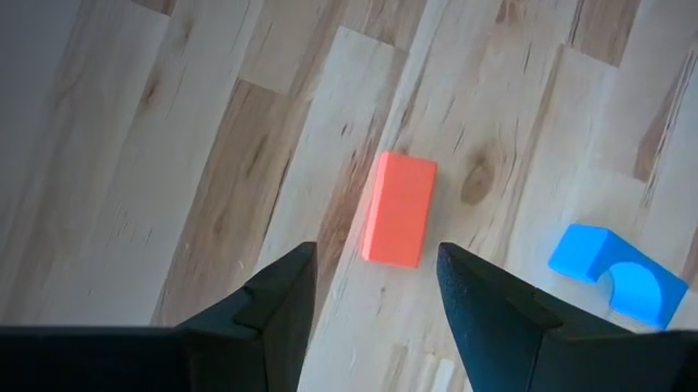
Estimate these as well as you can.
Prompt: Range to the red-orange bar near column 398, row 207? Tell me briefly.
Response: It's about 19.1cm away.

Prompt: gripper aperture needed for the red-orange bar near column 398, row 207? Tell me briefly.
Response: My estimate is 3.1cm.

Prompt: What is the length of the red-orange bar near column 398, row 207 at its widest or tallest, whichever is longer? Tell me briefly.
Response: I'd guess 6.0cm.

